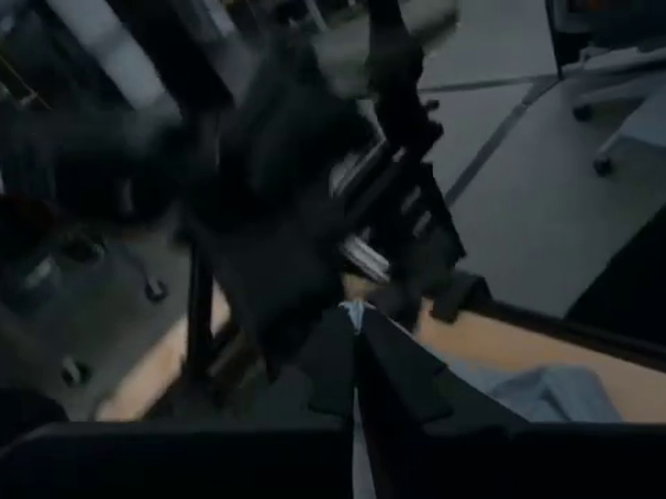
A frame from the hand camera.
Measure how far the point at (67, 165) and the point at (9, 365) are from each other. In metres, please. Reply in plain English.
Best guess: 2.96 meters.
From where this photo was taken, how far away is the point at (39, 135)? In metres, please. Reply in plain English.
Looks like 0.24 meters.
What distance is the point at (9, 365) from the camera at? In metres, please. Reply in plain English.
Approximately 2.53 meters.
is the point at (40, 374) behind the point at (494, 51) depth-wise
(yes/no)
No
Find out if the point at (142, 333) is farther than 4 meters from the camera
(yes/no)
No
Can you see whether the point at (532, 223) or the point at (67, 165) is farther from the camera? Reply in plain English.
I think the point at (532, 223).
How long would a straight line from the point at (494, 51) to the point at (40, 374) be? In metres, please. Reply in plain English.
3.16 meters or so.
